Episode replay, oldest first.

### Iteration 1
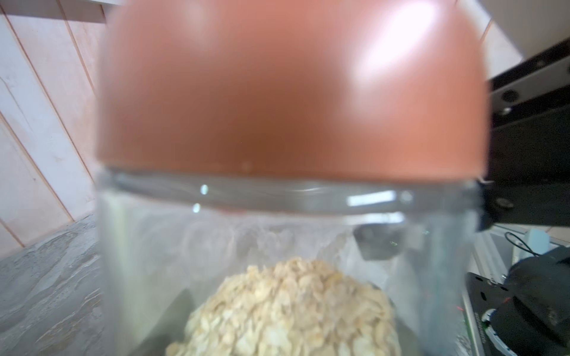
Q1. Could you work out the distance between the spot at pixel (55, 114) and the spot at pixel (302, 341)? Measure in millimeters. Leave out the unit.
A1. 540

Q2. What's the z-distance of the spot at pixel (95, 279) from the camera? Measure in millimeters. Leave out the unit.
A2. 315

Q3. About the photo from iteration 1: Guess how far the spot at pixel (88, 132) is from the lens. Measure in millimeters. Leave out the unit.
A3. 410

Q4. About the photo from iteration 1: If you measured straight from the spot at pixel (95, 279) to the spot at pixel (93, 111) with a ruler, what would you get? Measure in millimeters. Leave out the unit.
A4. 310


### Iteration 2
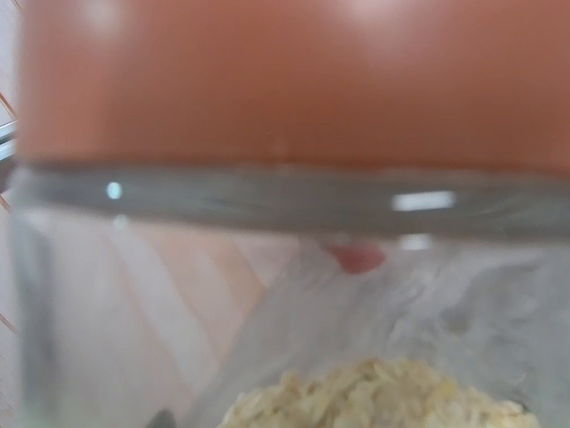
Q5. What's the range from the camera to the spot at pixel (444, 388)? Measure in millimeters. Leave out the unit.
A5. 53

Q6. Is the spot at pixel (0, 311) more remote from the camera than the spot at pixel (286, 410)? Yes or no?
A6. Yes.

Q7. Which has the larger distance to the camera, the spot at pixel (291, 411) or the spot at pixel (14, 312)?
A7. spot at pixel (14, 312)

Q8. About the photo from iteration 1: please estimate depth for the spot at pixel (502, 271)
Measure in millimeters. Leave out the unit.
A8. 373


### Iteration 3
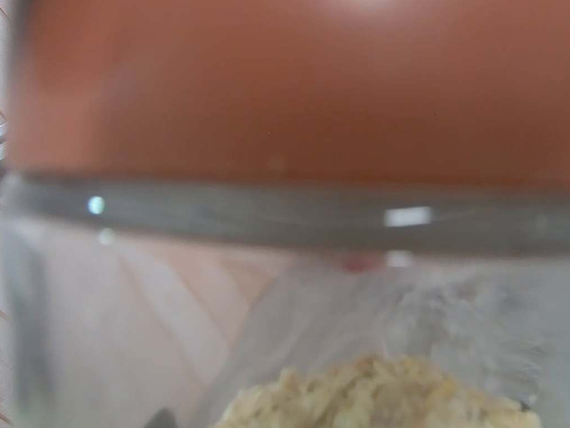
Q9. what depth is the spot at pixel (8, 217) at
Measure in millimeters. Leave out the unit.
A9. 378

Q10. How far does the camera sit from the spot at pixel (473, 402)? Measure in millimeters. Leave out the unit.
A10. 72

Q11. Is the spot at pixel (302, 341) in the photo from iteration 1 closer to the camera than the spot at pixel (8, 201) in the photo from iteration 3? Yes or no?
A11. Yes.

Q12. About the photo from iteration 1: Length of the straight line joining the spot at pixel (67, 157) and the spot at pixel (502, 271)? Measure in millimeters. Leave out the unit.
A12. 859

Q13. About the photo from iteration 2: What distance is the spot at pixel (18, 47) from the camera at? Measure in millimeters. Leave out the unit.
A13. 488

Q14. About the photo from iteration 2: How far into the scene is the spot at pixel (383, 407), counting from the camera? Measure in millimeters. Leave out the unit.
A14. 53

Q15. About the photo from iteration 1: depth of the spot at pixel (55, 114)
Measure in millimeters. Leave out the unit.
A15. 364

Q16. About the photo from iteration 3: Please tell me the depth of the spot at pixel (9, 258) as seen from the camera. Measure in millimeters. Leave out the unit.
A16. 381

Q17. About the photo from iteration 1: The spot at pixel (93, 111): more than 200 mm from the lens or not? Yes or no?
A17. Yes.

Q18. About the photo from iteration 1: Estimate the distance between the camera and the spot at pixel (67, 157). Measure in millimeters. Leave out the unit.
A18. 392

